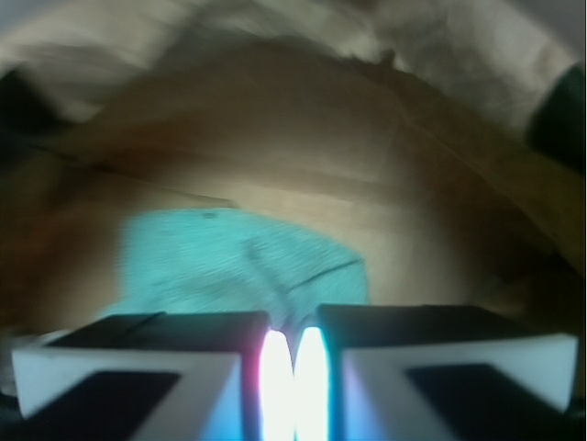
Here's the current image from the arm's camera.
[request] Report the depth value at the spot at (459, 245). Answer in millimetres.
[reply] Approximately 125 millimetres
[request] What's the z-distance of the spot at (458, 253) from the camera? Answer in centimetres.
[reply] Approximately 12.4 centimetres
